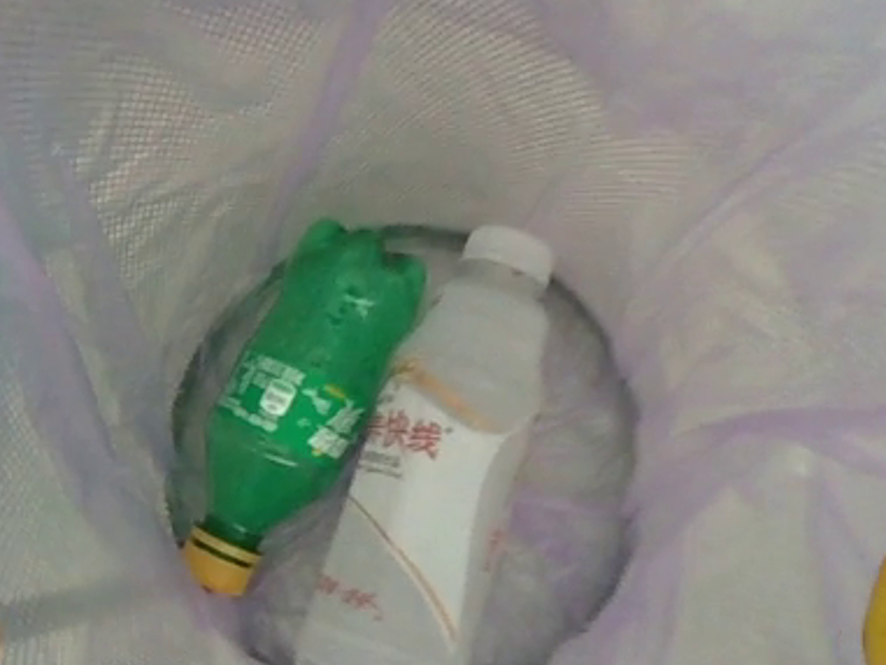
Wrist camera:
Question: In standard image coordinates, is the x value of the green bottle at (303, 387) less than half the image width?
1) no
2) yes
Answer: 2)

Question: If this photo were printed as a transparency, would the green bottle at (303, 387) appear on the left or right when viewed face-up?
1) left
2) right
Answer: 1)

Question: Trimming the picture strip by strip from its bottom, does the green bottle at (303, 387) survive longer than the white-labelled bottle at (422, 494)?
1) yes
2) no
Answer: 1)

